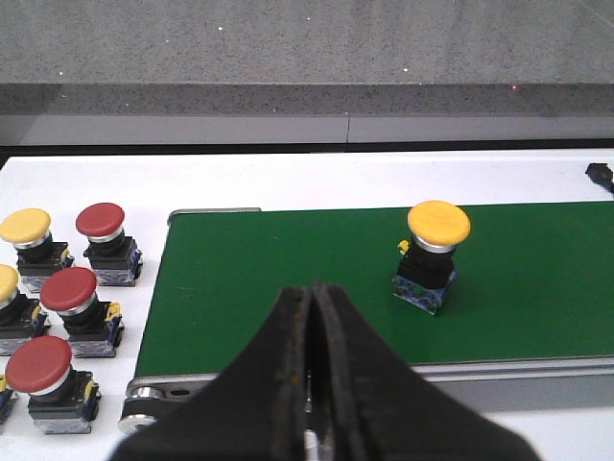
Can you estimate how wide the yellow button seen at column 439, row 223 actually is?

Approx. 3.8cm.

What is the distance between the green conveyor belt seen at column 531, row 297 and the red button seen at column 39, row 364, measured point to point?

Approx. 33.6cm.

How far does the camera sit from the green conveyor belt seen at column 531, row 297?

Approx. 34.4cm.

